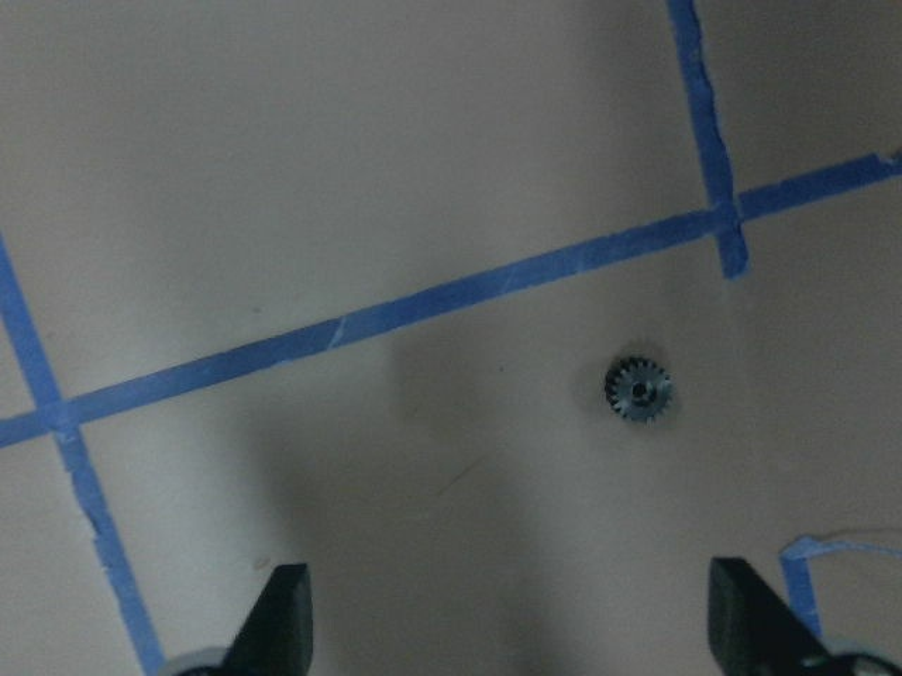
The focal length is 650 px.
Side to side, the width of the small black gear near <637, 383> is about 2.4 cm.
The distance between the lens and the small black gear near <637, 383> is 23.1 cm.
